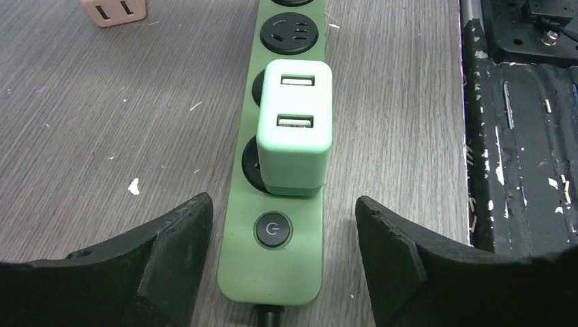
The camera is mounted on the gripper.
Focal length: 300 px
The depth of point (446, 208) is 16.3 cm.
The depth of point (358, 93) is 20.0 cm.
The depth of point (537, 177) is 16.9 cm.
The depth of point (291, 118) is 10.2 cm.
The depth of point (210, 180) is 17.4 cm.
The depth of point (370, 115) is 19.2 cm.
